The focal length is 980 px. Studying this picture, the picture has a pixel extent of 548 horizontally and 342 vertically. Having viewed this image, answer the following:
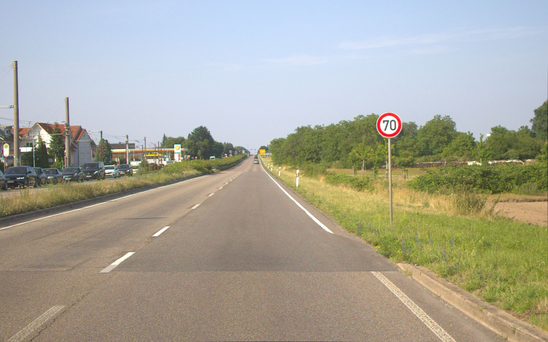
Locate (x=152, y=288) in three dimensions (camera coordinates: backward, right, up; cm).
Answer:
(-1178, -144, -145)

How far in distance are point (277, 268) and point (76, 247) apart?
16.2 feet

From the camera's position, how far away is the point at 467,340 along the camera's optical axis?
27.8ft

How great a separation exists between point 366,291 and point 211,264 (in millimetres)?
3613

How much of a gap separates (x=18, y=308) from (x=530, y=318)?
512 centimetres

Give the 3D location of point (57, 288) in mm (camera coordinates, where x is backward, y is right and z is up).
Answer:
(-11693, -2566, -1438)

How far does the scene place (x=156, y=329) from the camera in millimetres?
9009

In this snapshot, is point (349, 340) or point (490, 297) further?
point (490, 297)

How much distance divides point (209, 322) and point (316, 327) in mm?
1074

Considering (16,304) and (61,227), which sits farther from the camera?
(61,227)

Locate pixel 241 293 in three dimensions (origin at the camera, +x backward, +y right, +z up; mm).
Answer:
(-11412, -354, -1456)

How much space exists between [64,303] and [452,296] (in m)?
4.21

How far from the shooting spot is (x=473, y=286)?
10.7 metres

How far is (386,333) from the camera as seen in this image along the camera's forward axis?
352 inches

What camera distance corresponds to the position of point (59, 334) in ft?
28.6

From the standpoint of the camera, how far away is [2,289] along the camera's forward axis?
1147cm

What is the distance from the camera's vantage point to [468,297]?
1028 cm

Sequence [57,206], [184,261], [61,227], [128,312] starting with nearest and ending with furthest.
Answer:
[128,312]
[184,261]
[61,227]
[57,206]

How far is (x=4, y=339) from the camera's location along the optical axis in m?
8.35

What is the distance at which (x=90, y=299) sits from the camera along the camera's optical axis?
10761 mm

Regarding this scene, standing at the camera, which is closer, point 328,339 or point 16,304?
point 328,339

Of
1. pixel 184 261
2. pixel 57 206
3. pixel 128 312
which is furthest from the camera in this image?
pixel 57 206

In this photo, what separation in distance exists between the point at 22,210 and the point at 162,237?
6734 millimetres
